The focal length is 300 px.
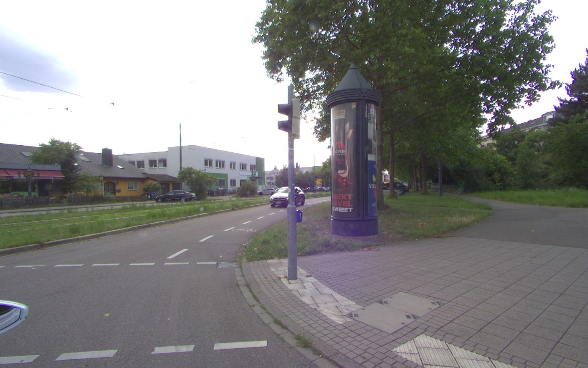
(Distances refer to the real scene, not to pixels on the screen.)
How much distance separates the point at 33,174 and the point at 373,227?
1324 inches

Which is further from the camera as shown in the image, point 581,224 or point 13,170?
point 13,170

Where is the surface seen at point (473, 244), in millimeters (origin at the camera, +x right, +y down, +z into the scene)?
(5044, 1473, 8449)

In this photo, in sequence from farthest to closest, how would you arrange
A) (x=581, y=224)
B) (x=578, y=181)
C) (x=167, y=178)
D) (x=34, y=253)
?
(x=167, y=178)
(x=578, y=181)
(x=581, y=224)
(x=34, y=253)

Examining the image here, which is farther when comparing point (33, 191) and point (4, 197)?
point (33, 191)

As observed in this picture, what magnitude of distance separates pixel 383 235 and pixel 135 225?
8838mm

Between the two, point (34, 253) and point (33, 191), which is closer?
point (34, 253)

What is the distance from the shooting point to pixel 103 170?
42983 millimetres

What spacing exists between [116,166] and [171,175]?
9318 mm

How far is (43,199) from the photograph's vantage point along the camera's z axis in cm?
2873

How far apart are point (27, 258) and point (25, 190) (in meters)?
36.8

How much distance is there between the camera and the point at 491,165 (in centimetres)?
3283

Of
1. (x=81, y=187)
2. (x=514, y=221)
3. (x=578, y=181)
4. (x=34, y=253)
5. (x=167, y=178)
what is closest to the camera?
(x=34, y=253)

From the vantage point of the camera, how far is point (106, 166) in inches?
1786

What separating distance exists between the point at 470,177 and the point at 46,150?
51.5 m

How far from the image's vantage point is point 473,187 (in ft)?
126

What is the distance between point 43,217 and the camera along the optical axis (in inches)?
606

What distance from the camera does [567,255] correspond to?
22.2ft

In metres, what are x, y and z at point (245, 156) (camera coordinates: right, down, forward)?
(-11.92, -7.76, 73.79)

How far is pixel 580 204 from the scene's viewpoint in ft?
59.6

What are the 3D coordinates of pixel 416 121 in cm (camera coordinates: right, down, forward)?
(767, -410, 1883)

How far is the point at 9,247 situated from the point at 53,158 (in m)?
33.7

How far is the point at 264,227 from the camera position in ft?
38.9
